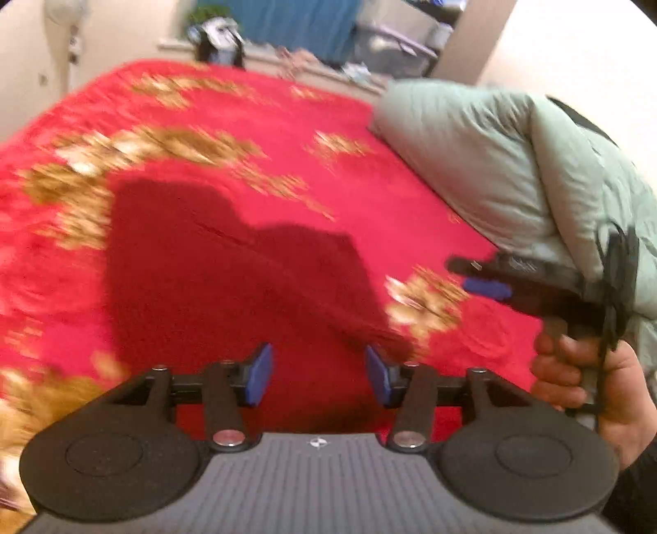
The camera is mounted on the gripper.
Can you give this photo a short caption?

A robot gripper faces a dark red cloth on a red and gold bedspread while a hand holds another gripper at the right.

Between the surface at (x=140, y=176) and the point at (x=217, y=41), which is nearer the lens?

The surface at (x=140, y=176)

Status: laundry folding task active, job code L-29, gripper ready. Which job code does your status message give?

L-29

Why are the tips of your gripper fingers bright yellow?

They aren't yellow; they're blue.

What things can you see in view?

A red and gold bedspread, a dark red cloth, a puffy grey-green quilt, a hand holding a black gripper device, your own gripper, and some containers in the background.

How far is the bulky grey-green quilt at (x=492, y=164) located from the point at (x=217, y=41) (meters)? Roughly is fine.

1.73 metres

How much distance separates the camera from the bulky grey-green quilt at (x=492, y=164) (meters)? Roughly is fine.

0.70 metres

